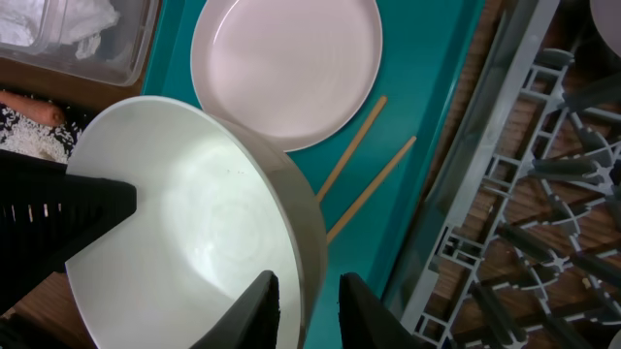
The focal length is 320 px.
The lateral move that lines the hand up with the carrot @ (42, 111) is 32.1 cm left.
The photo places the carrot @ (42, 111) at a depth of 37.4 cm.
